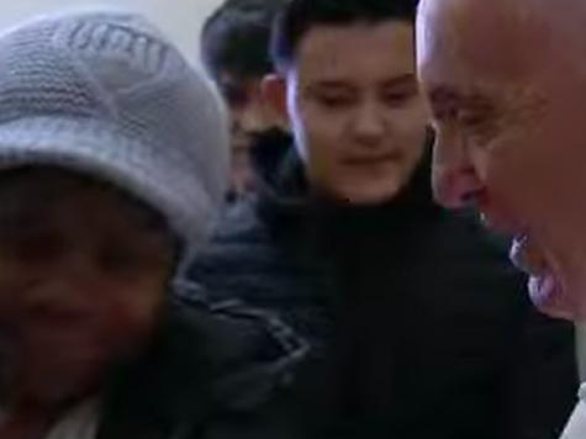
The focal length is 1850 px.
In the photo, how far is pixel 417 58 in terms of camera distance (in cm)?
132

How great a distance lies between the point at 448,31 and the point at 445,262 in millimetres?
487

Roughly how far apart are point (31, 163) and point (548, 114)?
0.34m

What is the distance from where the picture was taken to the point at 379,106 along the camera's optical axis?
1724 mm

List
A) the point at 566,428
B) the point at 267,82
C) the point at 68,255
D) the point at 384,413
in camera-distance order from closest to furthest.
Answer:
the point at 68,255 → the point at 566,428 → the point at 384,413 → the point at 267,82

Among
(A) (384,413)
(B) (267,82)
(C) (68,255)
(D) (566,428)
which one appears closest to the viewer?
(C) (68,255)

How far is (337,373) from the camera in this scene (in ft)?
5.34

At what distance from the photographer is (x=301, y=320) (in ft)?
5.39

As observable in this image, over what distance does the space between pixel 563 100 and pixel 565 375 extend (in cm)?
53

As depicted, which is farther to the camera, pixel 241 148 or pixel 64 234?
pixel 241 148

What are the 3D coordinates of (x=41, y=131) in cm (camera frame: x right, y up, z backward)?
(-15, 5, -107)

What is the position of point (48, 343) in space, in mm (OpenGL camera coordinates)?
(-144, -73, -1085)

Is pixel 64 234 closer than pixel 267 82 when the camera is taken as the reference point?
Yes

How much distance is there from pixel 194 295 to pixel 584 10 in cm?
31

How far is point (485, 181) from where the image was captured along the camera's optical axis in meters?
1.24

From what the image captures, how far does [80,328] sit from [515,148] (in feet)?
1.05

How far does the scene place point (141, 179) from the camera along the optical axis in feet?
3.51

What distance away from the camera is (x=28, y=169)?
3.54 ft

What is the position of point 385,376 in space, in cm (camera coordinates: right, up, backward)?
(8, -14, -163)

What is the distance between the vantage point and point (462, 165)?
125 centimetres

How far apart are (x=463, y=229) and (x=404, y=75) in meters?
0.16

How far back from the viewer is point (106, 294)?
107 centimetres

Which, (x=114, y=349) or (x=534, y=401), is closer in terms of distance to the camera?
(x=114, y=349)
